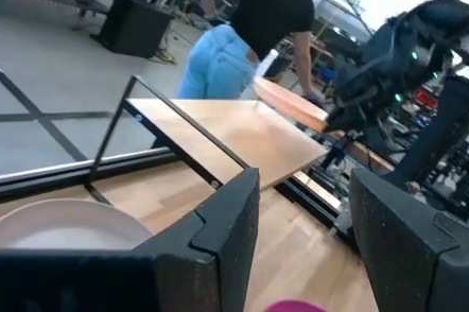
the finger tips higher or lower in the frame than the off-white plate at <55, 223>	higher
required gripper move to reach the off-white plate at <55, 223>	26.7 cm left, then 18.6 cm down, then 23.2 cm forward
